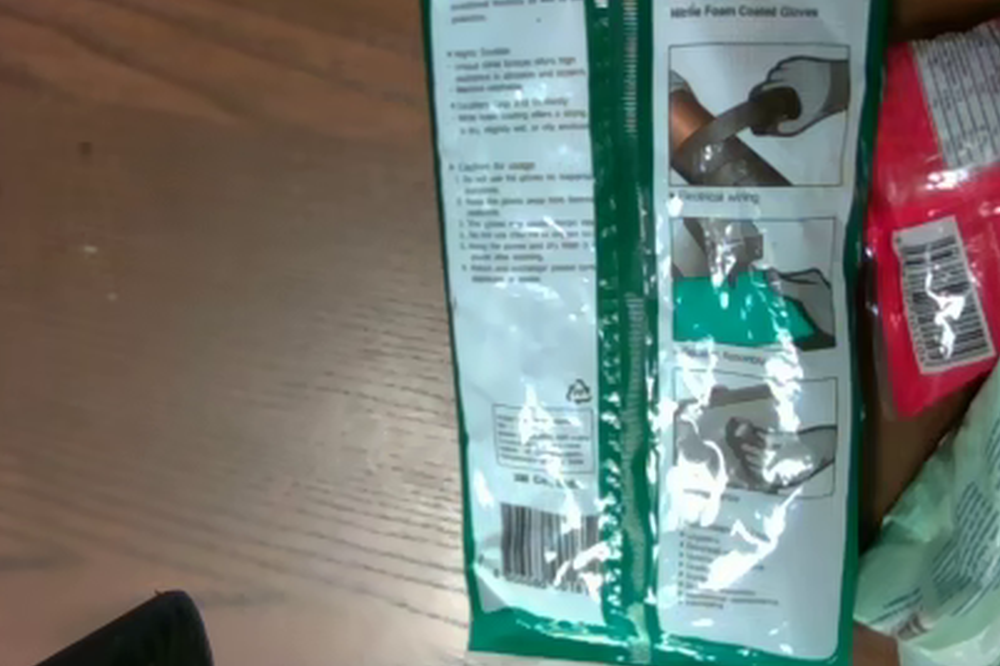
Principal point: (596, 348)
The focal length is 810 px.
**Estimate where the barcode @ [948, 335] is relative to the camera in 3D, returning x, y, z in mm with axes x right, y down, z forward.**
(102, -4, 234)

